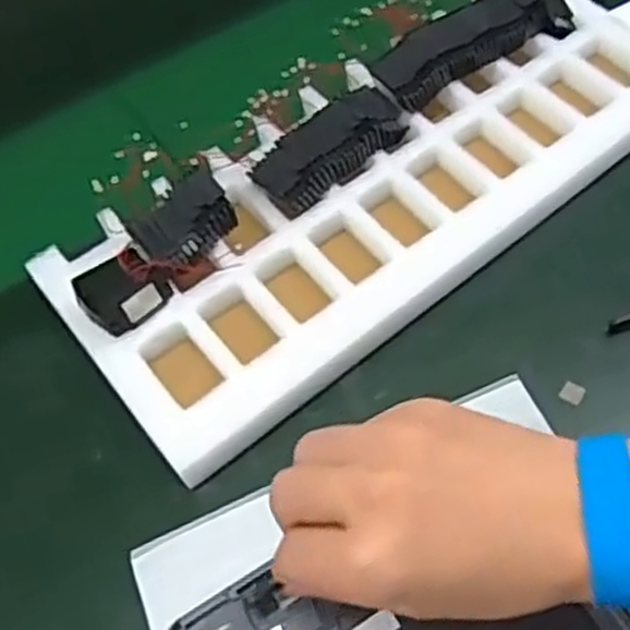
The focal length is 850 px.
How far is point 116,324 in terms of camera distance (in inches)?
16.69

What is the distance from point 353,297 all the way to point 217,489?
0.375ft

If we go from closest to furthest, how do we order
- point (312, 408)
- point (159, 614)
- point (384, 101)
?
point (159, 614), point (312, 408), point (384, 101)

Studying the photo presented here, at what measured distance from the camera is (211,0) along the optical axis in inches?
32.07

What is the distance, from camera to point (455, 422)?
1.055 feet

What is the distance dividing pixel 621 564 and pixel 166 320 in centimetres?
24.8

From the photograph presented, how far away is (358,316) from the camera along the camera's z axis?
0.430 m

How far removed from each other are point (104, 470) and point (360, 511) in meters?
0.175

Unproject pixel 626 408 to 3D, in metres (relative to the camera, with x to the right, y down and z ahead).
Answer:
(0.152, 0.046, 0.404)

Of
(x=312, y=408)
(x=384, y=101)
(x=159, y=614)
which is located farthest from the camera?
(x=384, y=101)

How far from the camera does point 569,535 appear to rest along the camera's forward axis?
0.970ft

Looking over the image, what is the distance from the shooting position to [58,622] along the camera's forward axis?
0.384m

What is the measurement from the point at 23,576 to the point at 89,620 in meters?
0.041

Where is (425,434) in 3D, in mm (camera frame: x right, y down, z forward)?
(41, 44, 313)

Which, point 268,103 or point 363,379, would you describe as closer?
point 363,379

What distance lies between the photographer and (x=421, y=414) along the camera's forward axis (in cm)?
32.2

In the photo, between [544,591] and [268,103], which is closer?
[544,591]

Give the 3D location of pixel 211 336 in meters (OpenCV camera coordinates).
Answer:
(-0.051, 0.010, 0.434)

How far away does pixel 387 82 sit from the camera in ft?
1.596

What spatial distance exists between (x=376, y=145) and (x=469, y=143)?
68 millimetres

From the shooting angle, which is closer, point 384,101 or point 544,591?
point 544,591

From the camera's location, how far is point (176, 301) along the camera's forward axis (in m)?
0.442

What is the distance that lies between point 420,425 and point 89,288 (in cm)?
19.7
